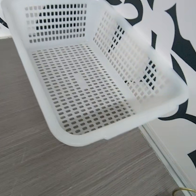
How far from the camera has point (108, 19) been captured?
438mm

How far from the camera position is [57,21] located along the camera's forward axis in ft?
1.382

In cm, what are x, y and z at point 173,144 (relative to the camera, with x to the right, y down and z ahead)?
(17.0, 10.2, 37.1)

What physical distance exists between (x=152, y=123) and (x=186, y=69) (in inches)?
5.13

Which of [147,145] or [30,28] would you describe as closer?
[147,145]

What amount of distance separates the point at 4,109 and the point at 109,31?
12.45 inches

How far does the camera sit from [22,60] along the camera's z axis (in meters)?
0.244

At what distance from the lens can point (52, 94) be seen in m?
0.345

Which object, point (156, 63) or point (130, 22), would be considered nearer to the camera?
point (156, 63)

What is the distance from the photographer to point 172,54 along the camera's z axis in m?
0.328

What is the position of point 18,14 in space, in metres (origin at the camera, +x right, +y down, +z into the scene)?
(-0.181, -0.174, 0.357)

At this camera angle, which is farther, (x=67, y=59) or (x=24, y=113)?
(x=67, y=59)

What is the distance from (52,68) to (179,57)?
27.6cm

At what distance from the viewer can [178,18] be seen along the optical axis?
305 mm

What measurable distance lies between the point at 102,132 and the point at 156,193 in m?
0.169

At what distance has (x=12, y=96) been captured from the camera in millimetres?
323

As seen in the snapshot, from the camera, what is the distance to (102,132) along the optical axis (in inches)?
8.04
